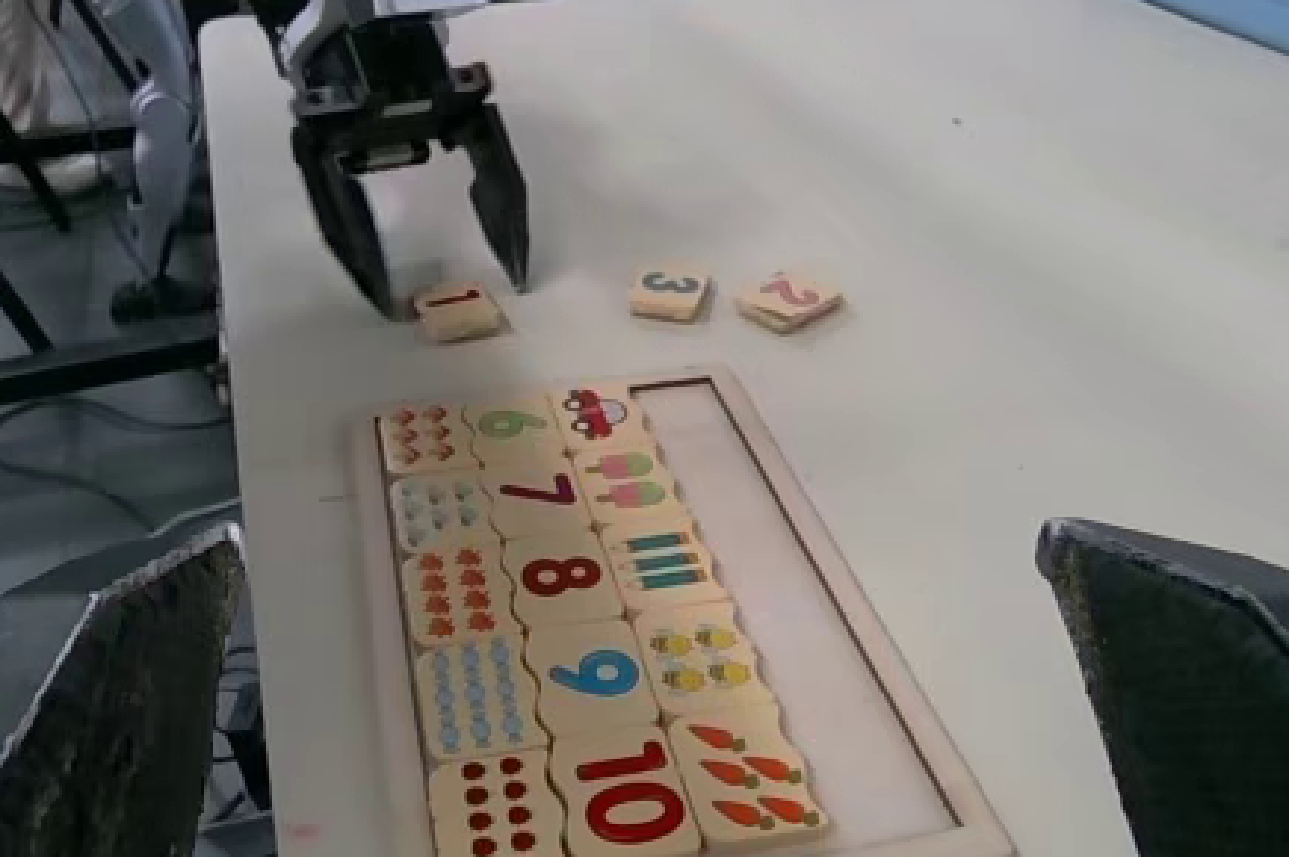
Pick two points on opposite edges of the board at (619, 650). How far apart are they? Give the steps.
Actual span ≈ 12.9 cm
Edges: (376, 693), (871, 606)
Span in the image = √((871 − 376)² + (693 − 606)²) = 503 px
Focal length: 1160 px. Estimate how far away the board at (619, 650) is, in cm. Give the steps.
Distance from the camera = focal length × actual span / span in the image = 1160 × 12.9 / 503 = 29.7 cm
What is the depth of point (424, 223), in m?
0.494
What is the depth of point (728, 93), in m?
0.603
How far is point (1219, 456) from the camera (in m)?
0.346
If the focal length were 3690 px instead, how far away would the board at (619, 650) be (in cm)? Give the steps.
Distance from the camera = focal length × actual span / span in the image = 3690 × 12.9 / 503 = 94.6 cm
